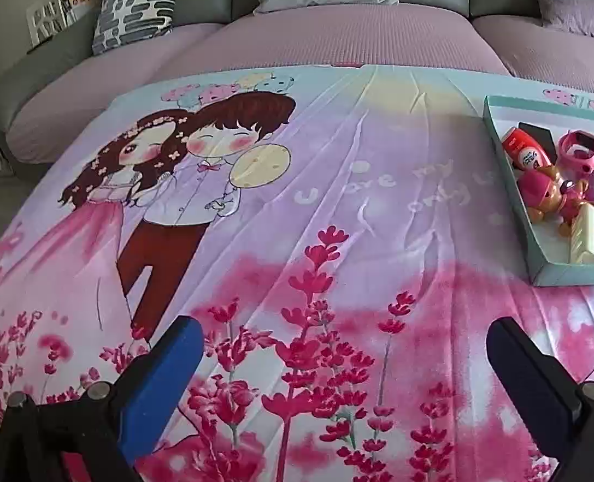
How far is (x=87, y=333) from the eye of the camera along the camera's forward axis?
234 mm

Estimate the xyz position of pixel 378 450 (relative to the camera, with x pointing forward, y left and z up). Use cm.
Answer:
(15.3, -4.0, -11.5)

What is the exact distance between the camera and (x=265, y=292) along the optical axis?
23.8cm

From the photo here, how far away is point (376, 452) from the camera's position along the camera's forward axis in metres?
0.153

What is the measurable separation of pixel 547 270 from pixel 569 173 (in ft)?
0.491

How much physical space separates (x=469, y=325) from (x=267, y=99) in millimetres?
362

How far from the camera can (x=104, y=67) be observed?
31.94 inches

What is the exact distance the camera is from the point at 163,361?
0.089 metres

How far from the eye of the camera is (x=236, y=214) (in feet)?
0.963

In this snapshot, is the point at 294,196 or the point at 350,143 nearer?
the point at 294,196

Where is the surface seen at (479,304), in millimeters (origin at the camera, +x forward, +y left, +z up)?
(197, -120, -44)

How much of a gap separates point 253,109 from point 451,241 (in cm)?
29.5

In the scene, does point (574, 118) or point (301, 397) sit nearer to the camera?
point (301, 397)

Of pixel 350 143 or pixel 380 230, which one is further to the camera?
pixel 350 143

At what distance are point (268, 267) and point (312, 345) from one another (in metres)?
0.073

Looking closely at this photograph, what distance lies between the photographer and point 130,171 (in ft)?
1.196

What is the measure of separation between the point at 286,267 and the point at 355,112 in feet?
0.705

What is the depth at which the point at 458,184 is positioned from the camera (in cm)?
27.2

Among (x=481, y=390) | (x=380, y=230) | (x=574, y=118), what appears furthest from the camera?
(x=574, y=118)

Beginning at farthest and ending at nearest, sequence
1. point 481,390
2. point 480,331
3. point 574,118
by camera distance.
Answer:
point 574,118 > point 480,331 > point 481,390

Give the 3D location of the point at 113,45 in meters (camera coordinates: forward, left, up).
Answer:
(0.936, 0.699, 0.686)

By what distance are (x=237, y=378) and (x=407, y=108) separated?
1.083 ft

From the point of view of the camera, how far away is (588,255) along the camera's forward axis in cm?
17.1
